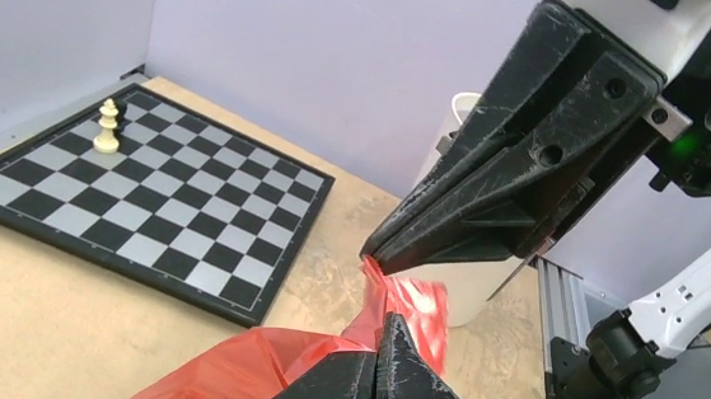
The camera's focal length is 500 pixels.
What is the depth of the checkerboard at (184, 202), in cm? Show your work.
True span ≈ 31.6 cm
Edge pixels: (31, 138), (297, 250)
Span in pixels = √((297 - 31)² + (250 - 138)²) = 289 px
Distance = focal length × true span / span in pixels = 500 × 31.6 / 289 = 54.7 cm
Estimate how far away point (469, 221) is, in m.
0.201
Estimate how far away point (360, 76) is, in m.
0.768
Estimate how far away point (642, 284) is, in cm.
88.3
